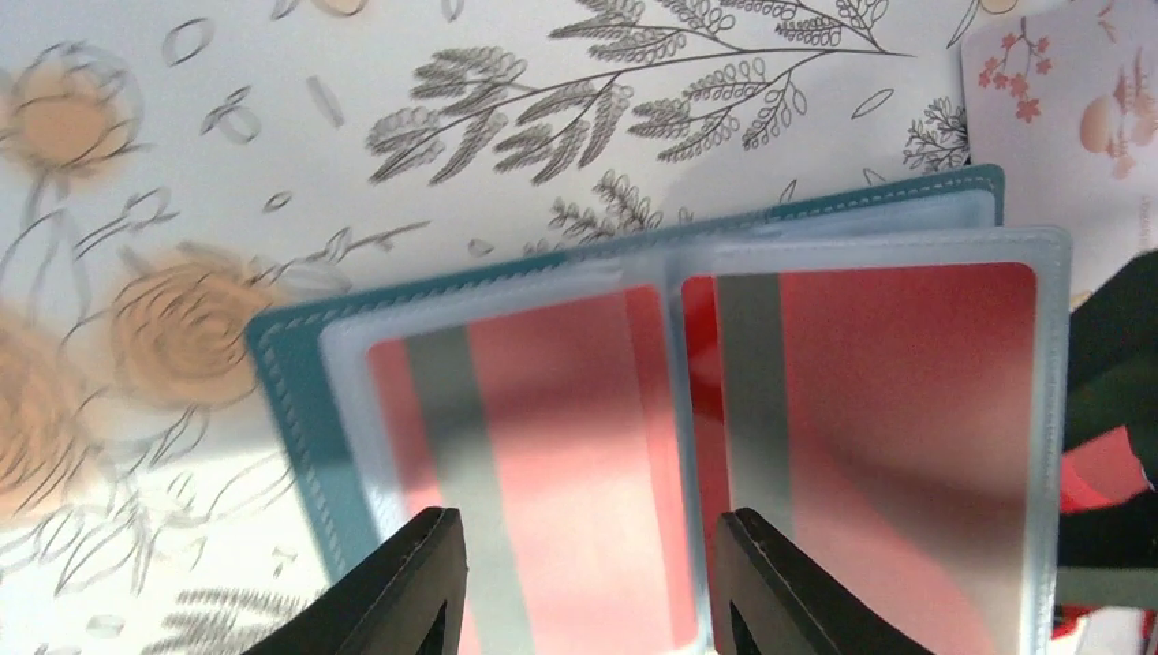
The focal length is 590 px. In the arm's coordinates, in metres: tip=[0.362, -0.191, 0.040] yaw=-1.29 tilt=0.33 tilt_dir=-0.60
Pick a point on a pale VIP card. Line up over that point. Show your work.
Pale VIP card: at (1058, 64)
Going straight down, the gripper lands at: (563, 476)
Gap right in the picture ≈ 0.118 m
Gap up in the picture ≈ 0.080 m
Picture right, in the arm's axes = (cos(yaw), sin(yaw)) = (cos(-1.29), sin(-1.29)) = (0.277, -0.961)
Picture up, in the arm's axes = (-sin(yaw), cos(yaw)) = (0.961, 0.277)
Move = gap right × picture right + gap up × picture up = 0.118 × (0.277, -0.961) + 0.080 × (0.961, 0.277) = (0.110, -0.091) m
New position = tip + move = (0.362, -0.191) + (0.110, -0.091) = (0.472, -0.282) m
Length of the move = √(0.110² + (-0.091)²) = 0.143 m
Lined up before the move (within 0.02 m)? 0.143 ≥ 0.02, so no
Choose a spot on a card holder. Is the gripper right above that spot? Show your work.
Card holder: at (488, 392)
Going straight down, the gripper lands at: (563, 476)
Gap right in the picture ≈ -0.014 m
Gap up in the picture ≈ 0.020 m
Picture right, in the arm's axes = (cos(yaw), sin(yaw)) = (cos(-1.29), sin(-1.29)) = (0.277, -0.961)
Picture up, in the arm's axes = (-sin(yaw), cos(yaw)) = (0.961, 0.277)
Move = gap right × picture right + gap up × picture up = -0.014 × (0.277, -0.961) + 0.020 × (0.961, 0.277) = (0.015, 0.019) m
New position = tip + move = (0.362, -0.191) + (0.015, 0.019) = (0.377, -0.172) m
Length of the move = √(0.015² + 0.019²) = 0.024 m
Lined up (within 0.02 m)? 0.024 ≥ 0.02, so no
